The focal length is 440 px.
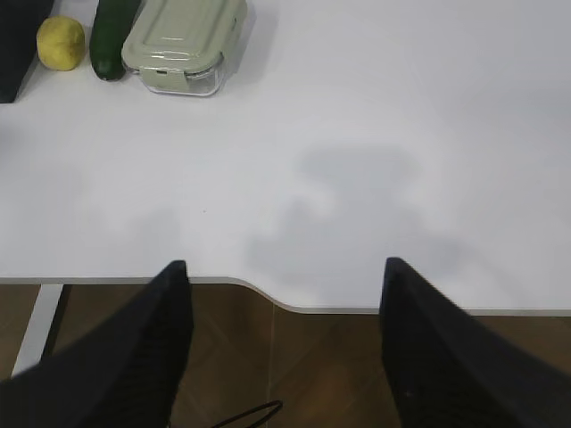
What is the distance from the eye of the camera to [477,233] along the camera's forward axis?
35.6 cm

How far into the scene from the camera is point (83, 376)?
68 mm

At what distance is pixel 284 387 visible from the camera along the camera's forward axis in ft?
3.453

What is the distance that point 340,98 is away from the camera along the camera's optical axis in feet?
1.449

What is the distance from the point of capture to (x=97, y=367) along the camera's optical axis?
0.070 metres

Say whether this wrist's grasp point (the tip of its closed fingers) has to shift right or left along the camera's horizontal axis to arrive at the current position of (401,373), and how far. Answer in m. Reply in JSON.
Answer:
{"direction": "right", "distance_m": 0.027}

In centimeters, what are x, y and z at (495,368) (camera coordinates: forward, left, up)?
(7.1, -3.3, -2.7)

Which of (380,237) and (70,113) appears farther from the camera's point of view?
(70,113)

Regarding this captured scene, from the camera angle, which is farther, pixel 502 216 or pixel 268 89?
pixel 268 89

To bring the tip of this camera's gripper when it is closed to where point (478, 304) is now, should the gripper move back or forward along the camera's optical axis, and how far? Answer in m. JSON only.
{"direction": "forward", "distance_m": 0.207}

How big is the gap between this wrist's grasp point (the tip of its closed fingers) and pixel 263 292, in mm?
234

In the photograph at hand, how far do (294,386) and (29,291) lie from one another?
767mm

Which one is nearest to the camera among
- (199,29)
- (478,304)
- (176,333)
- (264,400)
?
(176,333)

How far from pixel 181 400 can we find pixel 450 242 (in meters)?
0.919

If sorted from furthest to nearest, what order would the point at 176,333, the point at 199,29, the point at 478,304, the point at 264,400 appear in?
the point at 264,400, the point at 199,29, the point at 478,304, the point at 176,333

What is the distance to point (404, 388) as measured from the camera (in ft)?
0.326

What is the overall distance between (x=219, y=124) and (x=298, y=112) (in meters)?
0.080

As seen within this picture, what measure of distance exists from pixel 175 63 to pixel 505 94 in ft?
1.033

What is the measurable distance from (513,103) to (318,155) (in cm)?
19.1

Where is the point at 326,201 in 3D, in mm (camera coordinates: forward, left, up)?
(384, -35, -4)

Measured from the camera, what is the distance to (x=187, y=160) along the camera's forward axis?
422 millimetres

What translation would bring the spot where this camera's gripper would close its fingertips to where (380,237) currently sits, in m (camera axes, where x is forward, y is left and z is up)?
(0.241, -0.078, -0.008)

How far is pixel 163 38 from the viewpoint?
416 millimetres

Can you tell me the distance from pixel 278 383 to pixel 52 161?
0.814 metres

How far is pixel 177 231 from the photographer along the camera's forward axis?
384 millimetres

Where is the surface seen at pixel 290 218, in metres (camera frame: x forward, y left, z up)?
(0.380, -0.003, -0.018)

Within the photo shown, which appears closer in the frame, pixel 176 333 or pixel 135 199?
pixel 176 333
